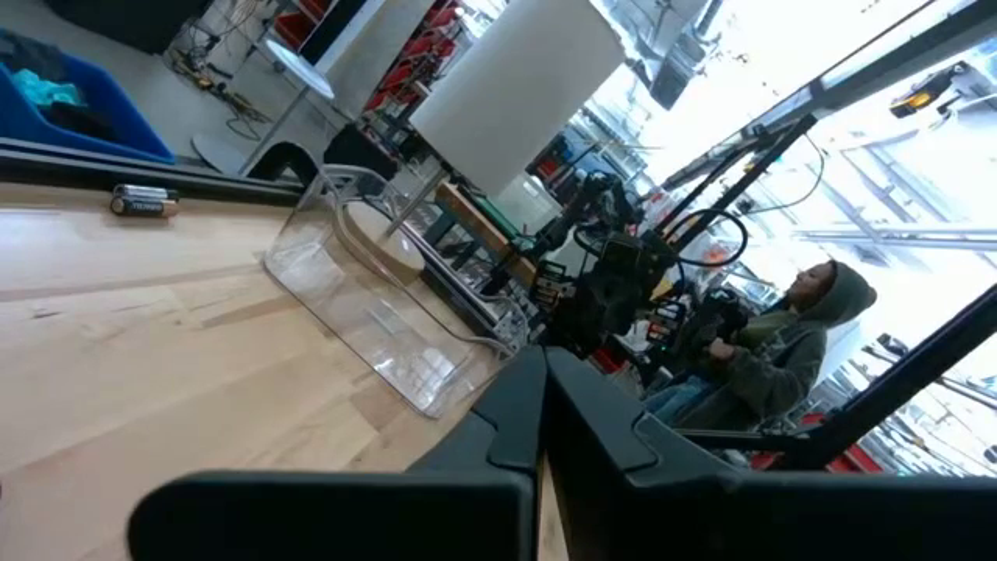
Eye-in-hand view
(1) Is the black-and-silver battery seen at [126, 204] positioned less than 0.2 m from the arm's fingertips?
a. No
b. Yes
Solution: a
